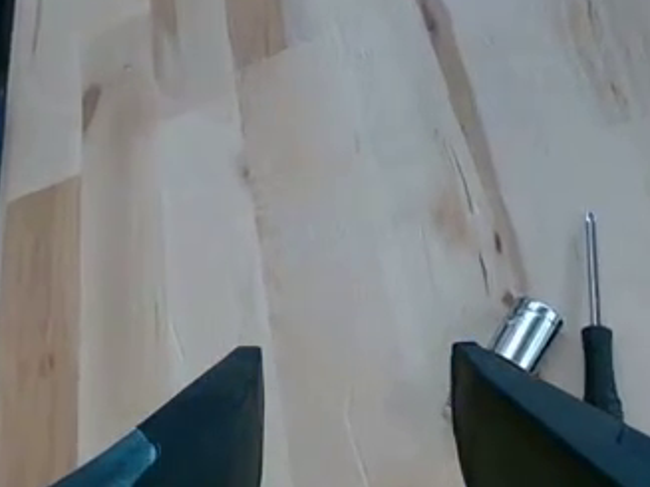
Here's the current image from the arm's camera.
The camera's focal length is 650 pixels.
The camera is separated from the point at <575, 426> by 2.9 inches.
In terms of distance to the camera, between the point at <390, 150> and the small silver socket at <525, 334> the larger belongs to the point at <390, 150>.
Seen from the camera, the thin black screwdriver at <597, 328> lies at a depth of 8.0 inches.
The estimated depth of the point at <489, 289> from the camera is 8.8 inches.
